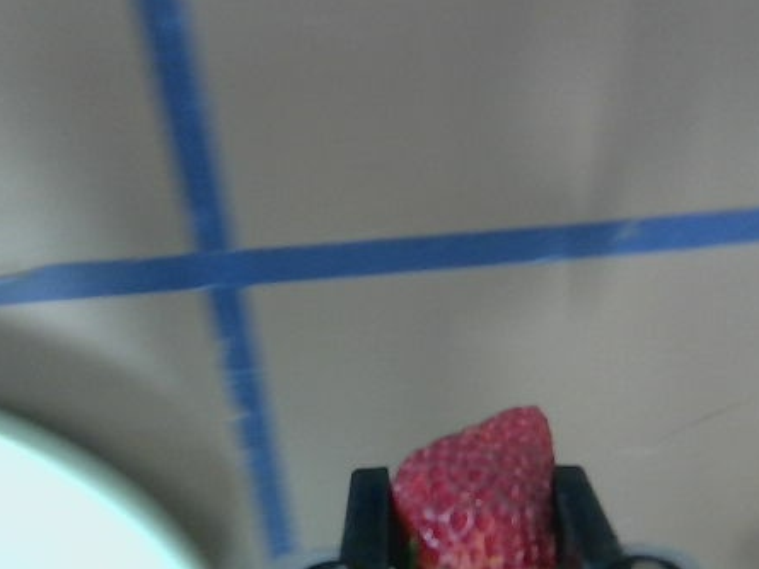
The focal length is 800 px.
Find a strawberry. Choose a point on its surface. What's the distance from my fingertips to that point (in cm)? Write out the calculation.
Where the fingertips would meet: pixel (469, 514), depth: about 15.9 cm
Strawberry: pixel (469, 493), depth: about 12.6 cm
Ahead = object depth - fingertip depth = 12.6 - 15.9 = -3.3 cm
Right of the fingertips: about -0.2 cm
Down from the fingertips: about -1.2 cm
Total distance = sqrt(ahead^2 + right^2 + down^2) = sqrt((-3.3)^2 + (-0.2)^2 + (-1.2)^2) = 3.5 cm
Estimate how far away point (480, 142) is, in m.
0.179
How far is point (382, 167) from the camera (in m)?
0.180
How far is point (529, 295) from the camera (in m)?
0.201
